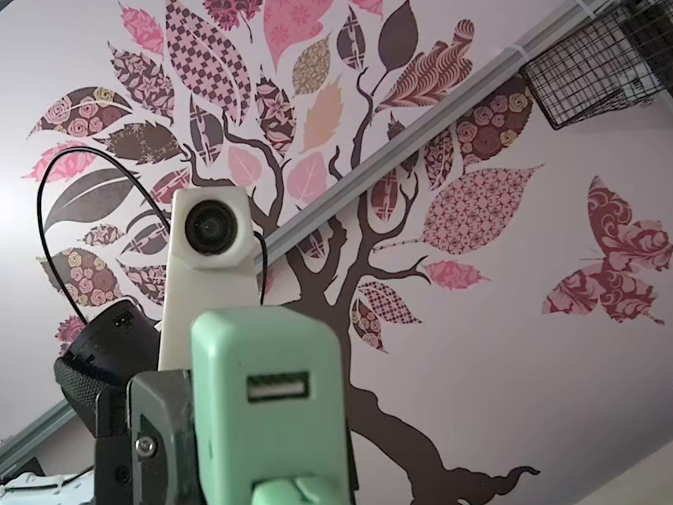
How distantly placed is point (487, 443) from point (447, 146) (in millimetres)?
374

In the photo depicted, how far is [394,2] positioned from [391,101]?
0.393ft

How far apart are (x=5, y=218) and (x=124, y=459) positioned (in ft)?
1.97

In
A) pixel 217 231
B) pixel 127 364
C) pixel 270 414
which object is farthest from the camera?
pixel 127 364

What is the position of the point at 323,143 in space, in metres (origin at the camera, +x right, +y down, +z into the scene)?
(-0.025, -0.137, 0.704)

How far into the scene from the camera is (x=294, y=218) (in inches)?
26.91

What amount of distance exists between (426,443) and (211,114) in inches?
20.08

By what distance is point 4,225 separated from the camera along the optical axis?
2.074 feet

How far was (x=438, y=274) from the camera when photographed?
0.74 m

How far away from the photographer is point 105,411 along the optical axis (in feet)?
0.67

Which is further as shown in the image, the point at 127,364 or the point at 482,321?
the point at 482,321

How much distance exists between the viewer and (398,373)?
73.3cm

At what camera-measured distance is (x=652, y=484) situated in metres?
0.65

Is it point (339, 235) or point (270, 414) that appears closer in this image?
point (270, 414)

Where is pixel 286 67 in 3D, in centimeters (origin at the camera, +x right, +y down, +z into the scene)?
(-7.3, -23.3, 69.3)

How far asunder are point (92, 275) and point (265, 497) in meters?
0.65

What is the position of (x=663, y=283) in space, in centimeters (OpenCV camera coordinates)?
(40.0, 3.8, 77.2)

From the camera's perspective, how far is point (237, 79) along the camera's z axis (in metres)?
0.68

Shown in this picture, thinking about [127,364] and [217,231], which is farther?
[127,364]

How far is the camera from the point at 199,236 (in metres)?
0.21

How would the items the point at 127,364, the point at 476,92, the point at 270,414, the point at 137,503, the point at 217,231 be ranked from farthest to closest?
the point at 476,92 → the point at 127,364 → the point at 217,231 → the point at 137,503 → the point at 270,414

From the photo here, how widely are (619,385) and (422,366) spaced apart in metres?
0.25

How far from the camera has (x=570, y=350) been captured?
760mm
